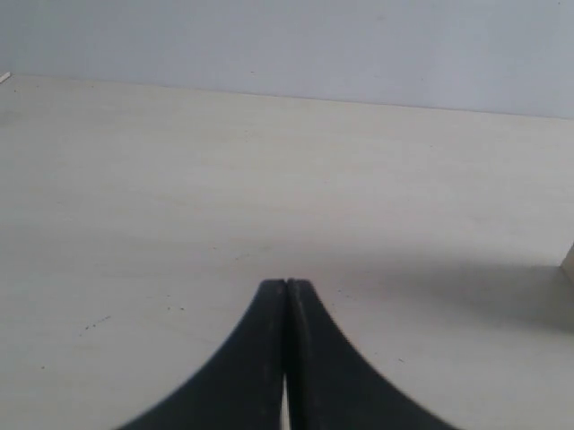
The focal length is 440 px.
Does pixel (391, 40) fall at a range of less than 40 cm from the camera? Return JSON. -> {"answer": false}
Figure out the depth difference between pixel (40, 99) and the closer pixel (101, 260)
Use cm. Return JSON. -> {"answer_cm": 22.9}
Depth of pixel (420, 288) from the viewer? Use cm. Return JSON. -> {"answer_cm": 37.2}
How much further from the lens than pixel (497, 322) is pixel (419, 32)? Use cm. Return JSON. -> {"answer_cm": 26.4}
Find the depth of pixel (62, 321). Use cm. Return JSON. -> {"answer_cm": 31.6}
How distant is pixel (497, 322) from pixel (62, 321)? Use cm. Return JSON. -> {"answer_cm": 32.6}
In the actual world, pixel (419, 32) is how far from pixel (391, 40)? Use cm. Return JSON. -> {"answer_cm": 3.8}
